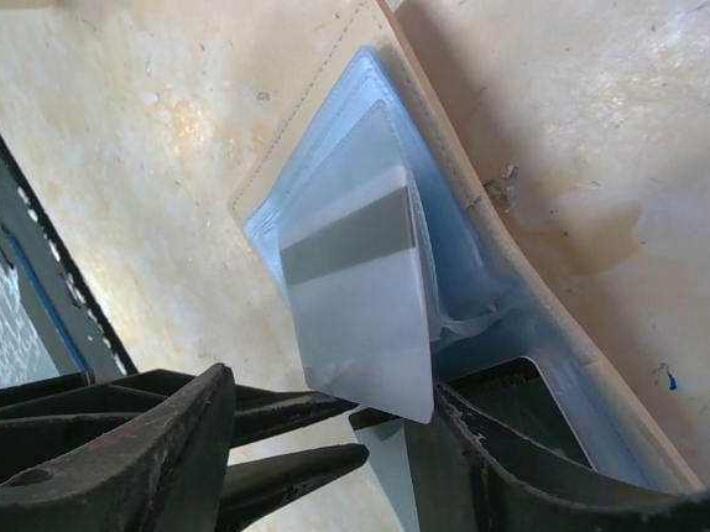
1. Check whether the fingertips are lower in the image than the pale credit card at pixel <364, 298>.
yes
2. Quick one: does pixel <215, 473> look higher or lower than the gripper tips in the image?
lower
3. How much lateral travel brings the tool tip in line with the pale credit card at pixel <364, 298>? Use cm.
right 1.2cm
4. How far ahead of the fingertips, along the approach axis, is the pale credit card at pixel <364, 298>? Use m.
0.005m
